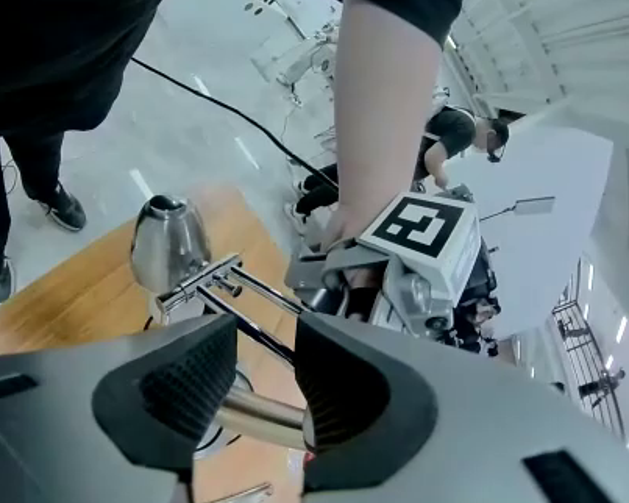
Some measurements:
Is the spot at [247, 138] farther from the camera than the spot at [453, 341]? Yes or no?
no

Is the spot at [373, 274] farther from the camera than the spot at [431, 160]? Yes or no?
no

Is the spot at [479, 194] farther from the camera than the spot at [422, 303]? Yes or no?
yes

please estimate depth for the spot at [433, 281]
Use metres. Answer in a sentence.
The camera is 0.17 m from the spot at [433, 281].

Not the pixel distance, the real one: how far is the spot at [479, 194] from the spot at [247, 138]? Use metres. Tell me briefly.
Just about 2.77 m.

